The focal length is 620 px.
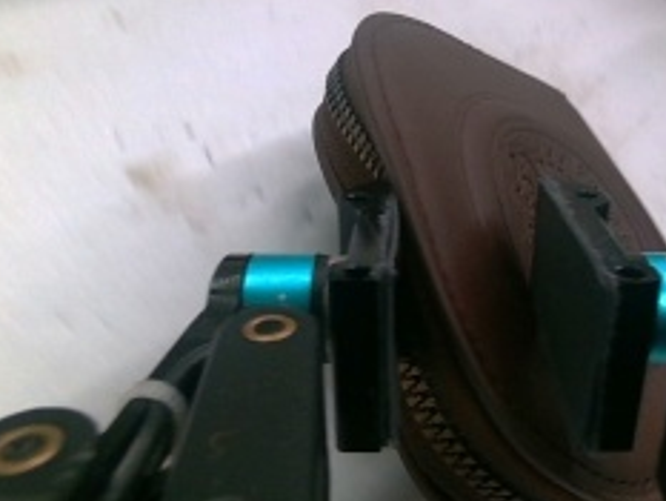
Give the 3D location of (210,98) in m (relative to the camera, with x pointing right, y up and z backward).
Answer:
(-0.033, 0.041, -0.172)

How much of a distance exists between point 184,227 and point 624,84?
186 mm

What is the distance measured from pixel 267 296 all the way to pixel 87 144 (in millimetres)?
87

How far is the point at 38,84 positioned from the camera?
160 mm

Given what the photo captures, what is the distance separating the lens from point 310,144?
0.170 m

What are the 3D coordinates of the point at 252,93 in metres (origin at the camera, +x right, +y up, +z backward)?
(-0.022, 0.044, -0.177)

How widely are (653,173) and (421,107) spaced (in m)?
0.117

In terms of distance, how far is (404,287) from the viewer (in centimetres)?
9.8

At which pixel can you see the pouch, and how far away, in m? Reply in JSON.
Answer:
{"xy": [478, 167], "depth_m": 0.129}

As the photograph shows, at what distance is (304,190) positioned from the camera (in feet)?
0.525

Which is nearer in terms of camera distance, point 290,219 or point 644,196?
point 290,219

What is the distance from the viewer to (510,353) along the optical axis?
9.4cm

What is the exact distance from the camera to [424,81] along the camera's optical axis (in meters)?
0.143

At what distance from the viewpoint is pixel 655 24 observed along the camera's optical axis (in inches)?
10.96

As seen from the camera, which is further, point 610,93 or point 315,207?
point 610,93

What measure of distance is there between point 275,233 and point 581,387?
8.6 centimetres

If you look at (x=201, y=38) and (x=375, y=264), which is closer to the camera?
(x=375, y=264)

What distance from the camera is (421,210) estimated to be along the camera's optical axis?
10.3cm
